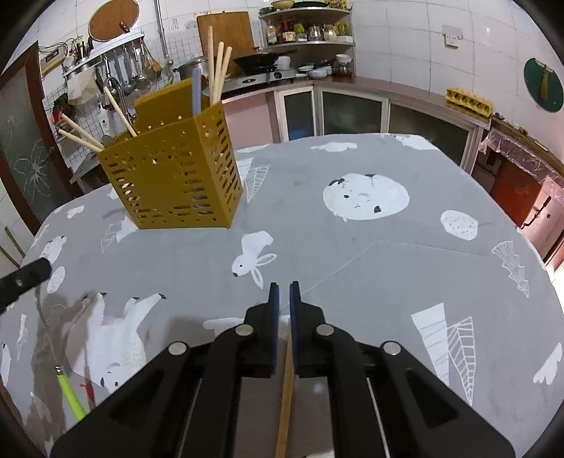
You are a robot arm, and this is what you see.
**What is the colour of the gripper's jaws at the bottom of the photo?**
Black

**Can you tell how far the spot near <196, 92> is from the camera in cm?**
15.2 centimeters.

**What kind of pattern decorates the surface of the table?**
White cartoon-like shapes, including a rabbit

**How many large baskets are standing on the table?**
One

